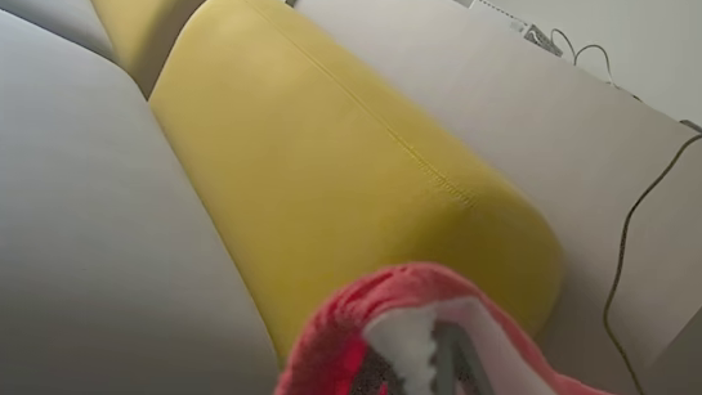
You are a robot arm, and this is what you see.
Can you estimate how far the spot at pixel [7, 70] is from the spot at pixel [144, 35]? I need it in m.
Approx. 0.625m.
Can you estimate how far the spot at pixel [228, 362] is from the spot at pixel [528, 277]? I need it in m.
Approx. 0.388m.
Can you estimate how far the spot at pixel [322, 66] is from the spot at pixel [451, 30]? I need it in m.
Approx. 0.380m.
